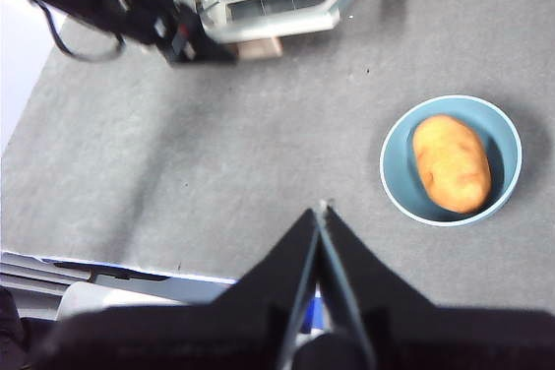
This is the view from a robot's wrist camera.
Could a parallel gripper set to 20 cm close around the blue bowl? Write 1 for yes and 0 for no.
1
Can I get the width of the potato?
5.7 cm.
Give the true size of the potato along its longest axis.
8.9 cm.
Depth estimate for the blue bowl, please.
39.1 cm.
